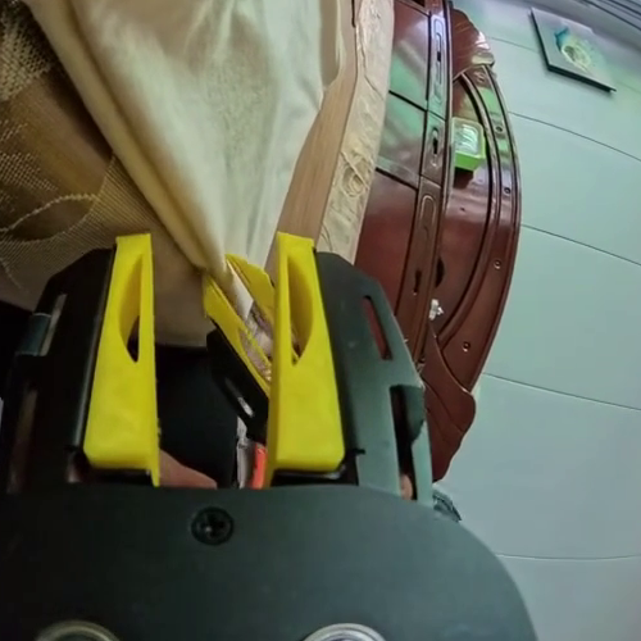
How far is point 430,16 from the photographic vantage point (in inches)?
73.95

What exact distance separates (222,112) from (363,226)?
48.38 inches

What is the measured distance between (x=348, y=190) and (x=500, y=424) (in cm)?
130.9

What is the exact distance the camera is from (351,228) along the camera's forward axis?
50.31 inches

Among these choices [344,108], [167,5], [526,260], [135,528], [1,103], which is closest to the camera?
[135,528]

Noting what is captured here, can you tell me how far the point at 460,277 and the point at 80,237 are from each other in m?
1.748

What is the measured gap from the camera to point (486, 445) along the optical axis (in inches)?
65.13

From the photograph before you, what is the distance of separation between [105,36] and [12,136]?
2.58 inches

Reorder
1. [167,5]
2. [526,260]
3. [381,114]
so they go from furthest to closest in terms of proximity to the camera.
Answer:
[526,260], [381,114], [167,5]

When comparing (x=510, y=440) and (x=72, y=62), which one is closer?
(x=72, y=62)

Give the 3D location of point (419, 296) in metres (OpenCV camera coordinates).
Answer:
(0.402, -0.084, 1.466)

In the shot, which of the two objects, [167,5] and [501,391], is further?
[501,391]

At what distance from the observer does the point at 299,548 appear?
54mm

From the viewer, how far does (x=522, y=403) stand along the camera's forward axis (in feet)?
5.527

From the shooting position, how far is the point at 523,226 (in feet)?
6.116

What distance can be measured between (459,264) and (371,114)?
81.1 centimetres

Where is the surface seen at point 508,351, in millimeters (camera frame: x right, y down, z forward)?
(938, 184, 1739)

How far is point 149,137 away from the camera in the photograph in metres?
0.149

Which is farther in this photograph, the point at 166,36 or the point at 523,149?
the point at 523,149

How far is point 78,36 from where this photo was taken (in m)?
0.086

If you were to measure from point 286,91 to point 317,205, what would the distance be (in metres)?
0.594

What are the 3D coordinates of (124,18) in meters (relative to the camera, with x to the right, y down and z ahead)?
(-0.073, -0.122, 0.096)

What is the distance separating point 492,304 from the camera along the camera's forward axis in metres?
1.704
